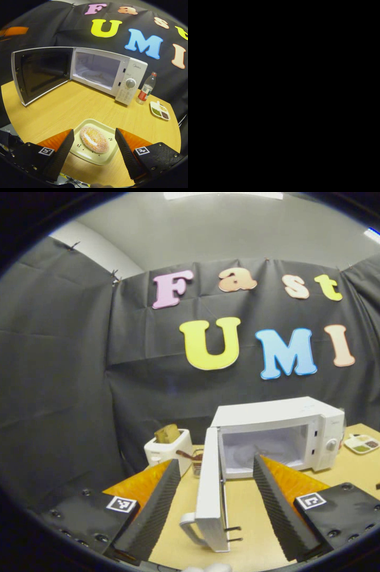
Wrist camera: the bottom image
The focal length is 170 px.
How far into the scene is the toaster near <168, 448>, counting from the camera? A rough figure will do.
56 cm
Say how much deeper the microwave oven near <282, 432> sits than the microwave door near <209, 487>. A rough figure will do.
43 cm
how far the microwave oven near <282, 432> from point <72, 429>
A rough figure will do.
102 cm
depth of point <290, 461>
A rough figure will do.
48 cm
